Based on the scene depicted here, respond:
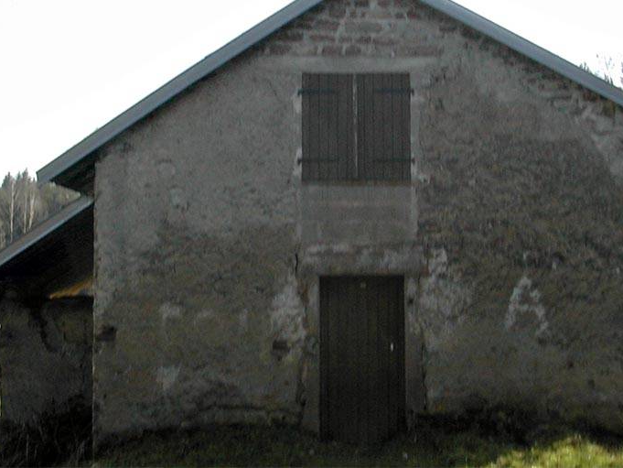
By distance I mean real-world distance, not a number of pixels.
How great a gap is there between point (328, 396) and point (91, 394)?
139 inches

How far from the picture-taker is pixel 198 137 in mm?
10456

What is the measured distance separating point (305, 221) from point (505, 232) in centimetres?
221

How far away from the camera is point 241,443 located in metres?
9.91

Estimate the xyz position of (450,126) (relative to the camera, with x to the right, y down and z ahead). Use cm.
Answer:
(154, -119, 1057)

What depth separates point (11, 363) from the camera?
12.3m

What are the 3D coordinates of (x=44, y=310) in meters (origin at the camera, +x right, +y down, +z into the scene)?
(-3.51, 1.01, 12.49)

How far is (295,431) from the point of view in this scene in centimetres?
1017

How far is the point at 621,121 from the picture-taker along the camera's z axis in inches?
414

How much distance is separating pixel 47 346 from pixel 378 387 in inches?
178

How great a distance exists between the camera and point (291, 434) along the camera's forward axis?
10101 millimetres

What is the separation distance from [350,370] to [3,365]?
470 centimetres

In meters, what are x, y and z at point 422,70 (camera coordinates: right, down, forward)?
(1.24, -1.83, 10.63)

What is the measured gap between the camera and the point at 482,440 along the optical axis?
32.4 feet

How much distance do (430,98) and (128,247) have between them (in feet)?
12.2

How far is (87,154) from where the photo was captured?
1017 cm

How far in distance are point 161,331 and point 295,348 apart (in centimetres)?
146

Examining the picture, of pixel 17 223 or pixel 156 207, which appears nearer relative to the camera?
pixel 156 207

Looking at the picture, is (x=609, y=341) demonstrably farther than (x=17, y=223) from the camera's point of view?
No

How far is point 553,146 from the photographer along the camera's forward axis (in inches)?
416

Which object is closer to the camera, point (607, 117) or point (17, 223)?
point (607, 117)
